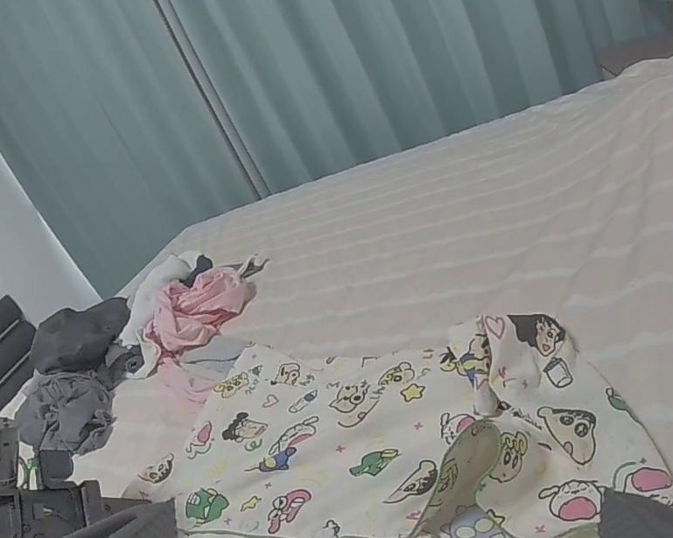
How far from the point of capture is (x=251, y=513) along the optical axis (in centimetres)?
41.0

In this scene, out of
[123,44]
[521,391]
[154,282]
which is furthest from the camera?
[123,44]

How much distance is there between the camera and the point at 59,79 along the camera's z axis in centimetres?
192.0

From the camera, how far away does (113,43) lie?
5.725 feet

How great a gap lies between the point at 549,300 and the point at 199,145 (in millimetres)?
1748

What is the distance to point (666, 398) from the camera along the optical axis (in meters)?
0.297

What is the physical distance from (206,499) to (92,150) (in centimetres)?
213.9

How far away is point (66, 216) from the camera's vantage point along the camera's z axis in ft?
7.966

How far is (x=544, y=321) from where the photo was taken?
0.405m

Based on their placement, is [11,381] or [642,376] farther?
[11,381]

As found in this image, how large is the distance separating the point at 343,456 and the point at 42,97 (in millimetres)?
2422

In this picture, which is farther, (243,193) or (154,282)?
(243,193)

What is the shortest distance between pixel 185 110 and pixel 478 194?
1457 mm

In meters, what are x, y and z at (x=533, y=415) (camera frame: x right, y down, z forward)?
(0.153, 0.114, 0.323)

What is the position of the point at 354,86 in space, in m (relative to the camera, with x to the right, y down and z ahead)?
(0.057, -0.658, 1.571)

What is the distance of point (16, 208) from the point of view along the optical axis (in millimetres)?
2388

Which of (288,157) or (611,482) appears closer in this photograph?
(611,482)

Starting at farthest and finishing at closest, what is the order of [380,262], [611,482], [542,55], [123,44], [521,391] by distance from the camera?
[123,44]
[542,55]
[380,262]
[521,391]
[611,482]

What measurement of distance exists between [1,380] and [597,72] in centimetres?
304.9

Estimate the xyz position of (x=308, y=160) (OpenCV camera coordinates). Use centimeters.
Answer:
(-11.5, -43.4, 179.7)

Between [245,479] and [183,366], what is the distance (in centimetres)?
36.1

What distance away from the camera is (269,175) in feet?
6.200

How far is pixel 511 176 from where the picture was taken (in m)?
0.832
